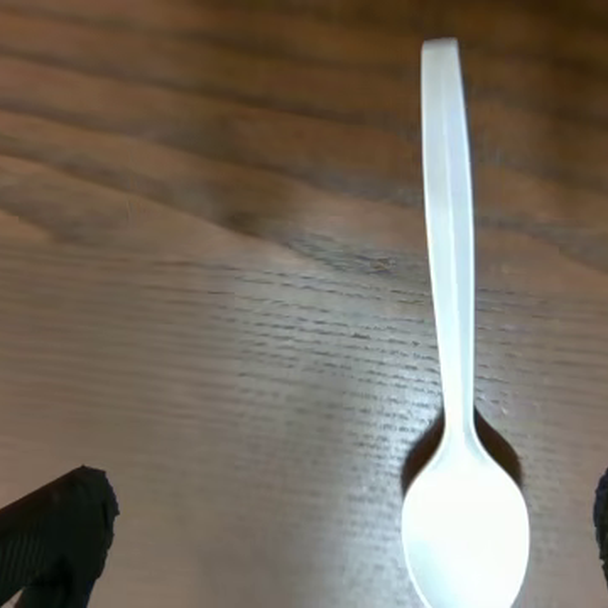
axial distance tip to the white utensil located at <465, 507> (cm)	4.5
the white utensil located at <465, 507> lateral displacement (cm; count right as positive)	3.5
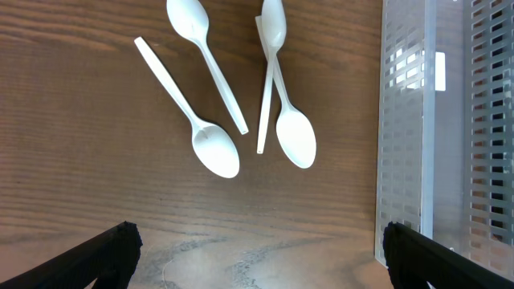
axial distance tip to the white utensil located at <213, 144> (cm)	15.9
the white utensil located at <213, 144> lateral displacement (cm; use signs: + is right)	-4.4
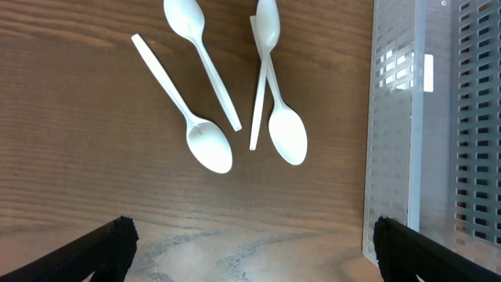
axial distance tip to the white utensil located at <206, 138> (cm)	16.1
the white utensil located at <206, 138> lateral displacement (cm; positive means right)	-4.6
